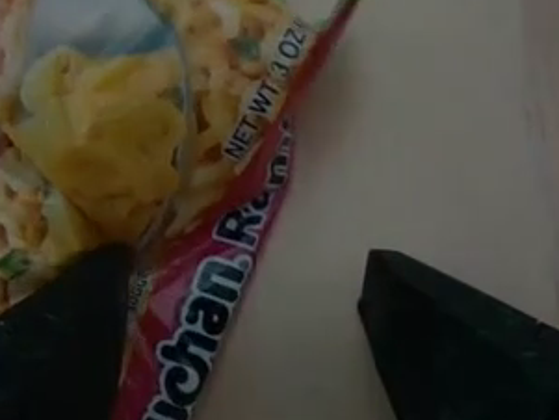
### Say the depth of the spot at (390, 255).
10 centimeters.

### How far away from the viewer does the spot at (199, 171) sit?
9 centimeters.

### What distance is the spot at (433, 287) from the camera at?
9 centimeters.

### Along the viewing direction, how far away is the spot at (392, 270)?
10 centimeters.

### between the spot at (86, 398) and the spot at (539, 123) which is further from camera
The spot at (539, 123).

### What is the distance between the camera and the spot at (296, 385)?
10 centimeters.

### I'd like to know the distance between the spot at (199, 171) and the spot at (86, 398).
4 centimeters.

